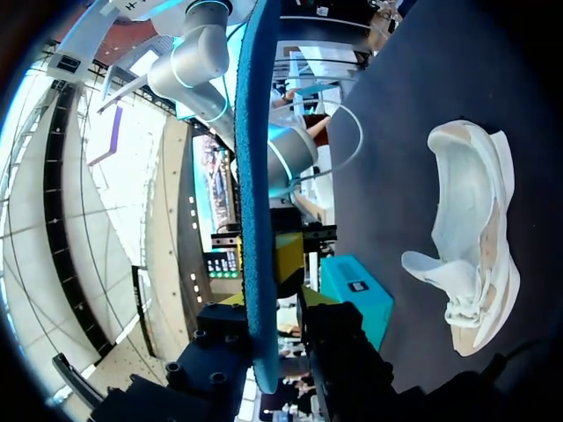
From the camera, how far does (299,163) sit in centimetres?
34.5

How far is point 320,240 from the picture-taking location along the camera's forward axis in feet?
0.624

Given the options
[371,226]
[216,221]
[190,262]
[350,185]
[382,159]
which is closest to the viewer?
[382,159]

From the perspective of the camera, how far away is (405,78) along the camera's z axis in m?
0.238

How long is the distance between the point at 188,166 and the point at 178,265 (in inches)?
133.83

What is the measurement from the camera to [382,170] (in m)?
0.442

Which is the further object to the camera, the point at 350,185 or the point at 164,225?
the point at 164,225

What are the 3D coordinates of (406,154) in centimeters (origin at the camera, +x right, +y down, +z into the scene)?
(27.3, -13.1, 31.7)

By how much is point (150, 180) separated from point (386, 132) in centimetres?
609.4

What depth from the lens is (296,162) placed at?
0.341 metres

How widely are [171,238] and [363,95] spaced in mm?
6043

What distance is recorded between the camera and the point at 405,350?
0.277m

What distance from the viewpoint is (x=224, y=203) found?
6517 mm

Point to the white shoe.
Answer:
(471,238)

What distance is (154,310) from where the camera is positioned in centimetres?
429.4

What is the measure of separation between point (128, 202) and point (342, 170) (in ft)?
17.992

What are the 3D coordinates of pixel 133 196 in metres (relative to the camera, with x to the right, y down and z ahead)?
(-4.160, -0.537, 4.063)

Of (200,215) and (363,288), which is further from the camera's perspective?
(200,215)
